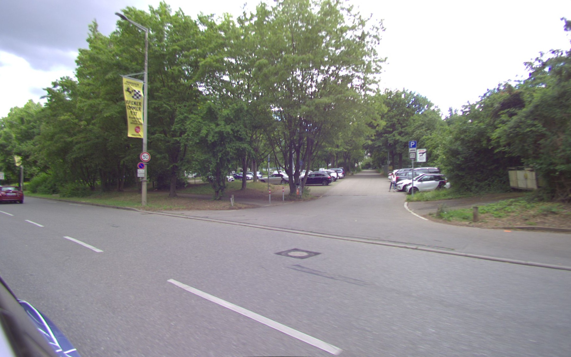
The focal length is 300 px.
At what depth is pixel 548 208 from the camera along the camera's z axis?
966cm

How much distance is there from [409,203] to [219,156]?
37.6 ft

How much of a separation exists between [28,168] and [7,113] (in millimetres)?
16382

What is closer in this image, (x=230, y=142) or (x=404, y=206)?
(x=404, y=206)

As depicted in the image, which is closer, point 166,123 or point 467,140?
point 467,140

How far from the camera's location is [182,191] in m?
33.3

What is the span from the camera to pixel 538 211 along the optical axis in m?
9.42

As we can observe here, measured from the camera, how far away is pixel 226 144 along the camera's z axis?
58.0ft

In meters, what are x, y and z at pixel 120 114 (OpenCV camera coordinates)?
(-12.13, -4.66, 22.39)

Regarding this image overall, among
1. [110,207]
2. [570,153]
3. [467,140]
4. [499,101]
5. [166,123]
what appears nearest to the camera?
[570,153]

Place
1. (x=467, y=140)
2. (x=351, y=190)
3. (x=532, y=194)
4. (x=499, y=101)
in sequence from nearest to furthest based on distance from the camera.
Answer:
(x=532, y=194) < (x=499, y=101) < (x=467, y=140) < (x=351, y=190)

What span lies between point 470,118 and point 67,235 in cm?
1891

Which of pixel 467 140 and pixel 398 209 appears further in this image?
pixel 467 140

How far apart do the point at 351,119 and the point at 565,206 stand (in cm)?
1370

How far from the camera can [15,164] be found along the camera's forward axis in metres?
52.1

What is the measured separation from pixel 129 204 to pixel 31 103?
5476cm

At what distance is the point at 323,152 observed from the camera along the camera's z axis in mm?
23133

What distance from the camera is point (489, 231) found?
8561 mm

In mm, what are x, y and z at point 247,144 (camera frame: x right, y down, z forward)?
(-2047, -1941, 18081)

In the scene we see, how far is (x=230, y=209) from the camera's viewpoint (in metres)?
17.0

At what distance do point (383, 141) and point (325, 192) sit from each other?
25.4 metres

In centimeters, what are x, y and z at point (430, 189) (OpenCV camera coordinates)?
(907, 74, 1807)

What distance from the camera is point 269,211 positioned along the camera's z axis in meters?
15.6
